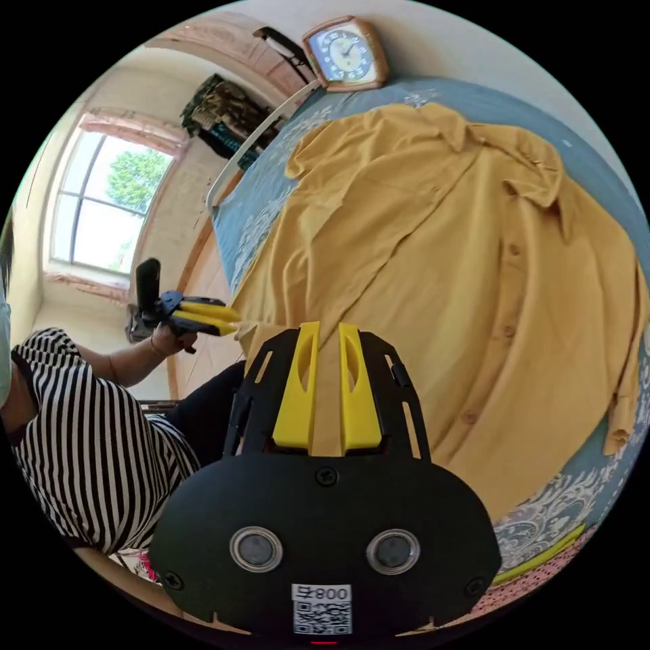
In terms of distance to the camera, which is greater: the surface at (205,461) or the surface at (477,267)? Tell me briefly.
The surface at (205,461).
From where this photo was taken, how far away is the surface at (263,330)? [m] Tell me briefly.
Depth: 0.362 meters.
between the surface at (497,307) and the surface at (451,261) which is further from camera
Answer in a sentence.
The surface at (451,261) lies farther out.
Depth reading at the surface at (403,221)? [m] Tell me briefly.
Estimated at 0.245 meters.
